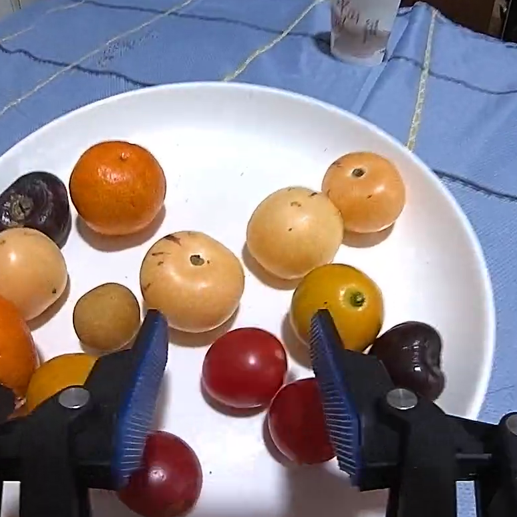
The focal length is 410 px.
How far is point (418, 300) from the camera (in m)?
0.171
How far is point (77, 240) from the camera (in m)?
0.202
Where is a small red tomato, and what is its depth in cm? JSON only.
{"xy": [244, 368], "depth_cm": 13.4}
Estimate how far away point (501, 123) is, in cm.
29.6
